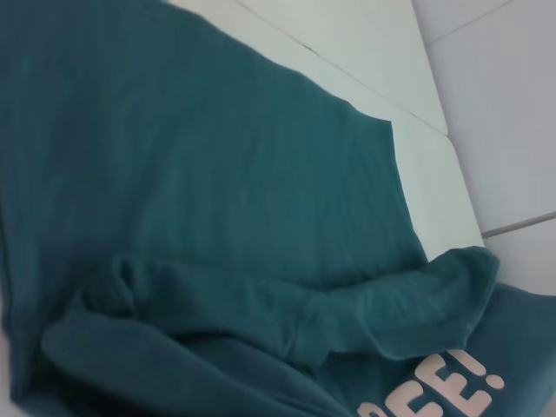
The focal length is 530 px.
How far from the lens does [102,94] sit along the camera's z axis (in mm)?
326

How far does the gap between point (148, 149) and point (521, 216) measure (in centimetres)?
74.1

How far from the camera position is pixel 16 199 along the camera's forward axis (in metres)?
0.26

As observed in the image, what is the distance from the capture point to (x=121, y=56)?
13.72 inches

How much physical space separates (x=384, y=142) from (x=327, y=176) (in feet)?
0.58

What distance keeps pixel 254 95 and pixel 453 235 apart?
456 millimetres

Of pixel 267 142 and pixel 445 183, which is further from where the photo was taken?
pixel 445 183

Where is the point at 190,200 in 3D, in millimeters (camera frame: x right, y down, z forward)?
(-56, -8, 364)

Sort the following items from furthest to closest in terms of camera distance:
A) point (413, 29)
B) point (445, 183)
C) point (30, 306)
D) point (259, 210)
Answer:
point (413, 29), point (445, 183), point (259, 210), point (30, 306)

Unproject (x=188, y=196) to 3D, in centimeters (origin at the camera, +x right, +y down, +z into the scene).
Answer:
(-5.7, -1.1, 36.4)

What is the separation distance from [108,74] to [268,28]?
0.24 metres

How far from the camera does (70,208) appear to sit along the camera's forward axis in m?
0.28

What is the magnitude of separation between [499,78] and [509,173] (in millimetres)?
171

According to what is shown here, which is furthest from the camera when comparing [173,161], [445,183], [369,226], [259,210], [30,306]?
[445,183]

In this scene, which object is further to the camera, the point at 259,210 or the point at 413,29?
the point at 413,29

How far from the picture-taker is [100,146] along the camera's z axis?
31.3cm

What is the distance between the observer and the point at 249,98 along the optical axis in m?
0.47

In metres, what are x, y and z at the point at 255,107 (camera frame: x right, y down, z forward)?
(-0.015, -0.093, 0.470)

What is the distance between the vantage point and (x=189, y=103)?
1.298 ft

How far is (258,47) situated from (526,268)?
619mm

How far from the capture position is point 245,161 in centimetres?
43.2

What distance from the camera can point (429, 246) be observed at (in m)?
0.71
